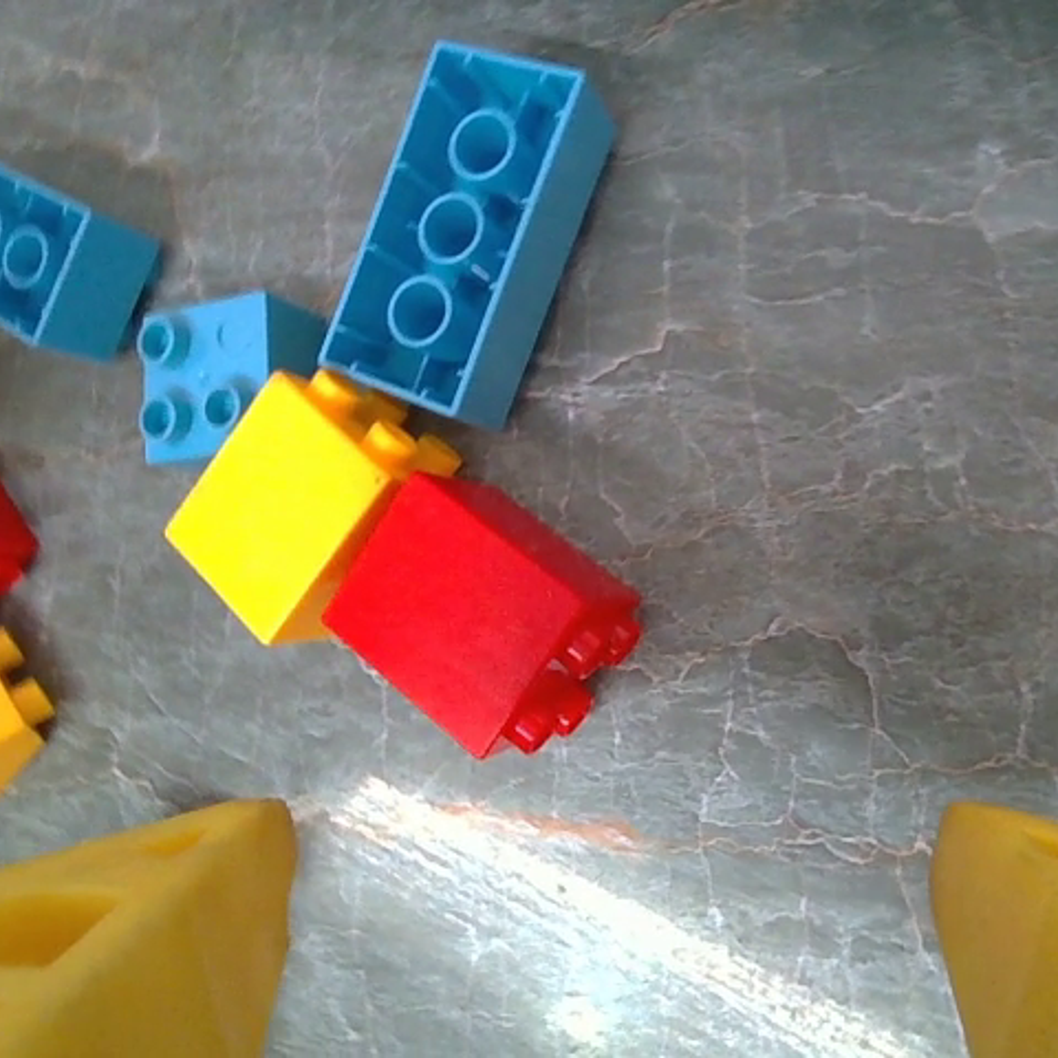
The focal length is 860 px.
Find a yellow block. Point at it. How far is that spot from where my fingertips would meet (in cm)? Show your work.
Where the fingertips would meet: pixel (616, 845), depth: about 9.3 cm
Yellow block: pixel (296, 503), depth: about 15.1 cm
Ahead = object depth - fingertip depth = 15.1 - 9.3 = 5.8 cm
Right of the fingertips: about -5.6 cm
Down from the fingertips: about -3.8 cm
Total distance = sqrt(ahead^2 + right^2 + down^2) = sqrt(5.8^2 + (-5.6)^2 + (-3.8)^2) = 8.9 cm
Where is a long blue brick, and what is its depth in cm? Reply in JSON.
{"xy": [468, 232], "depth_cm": 16.1}
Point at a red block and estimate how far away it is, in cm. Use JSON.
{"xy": [477, 607], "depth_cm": 13.9}
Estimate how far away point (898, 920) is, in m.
0.146
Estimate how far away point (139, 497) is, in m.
0.202
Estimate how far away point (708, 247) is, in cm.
16.3
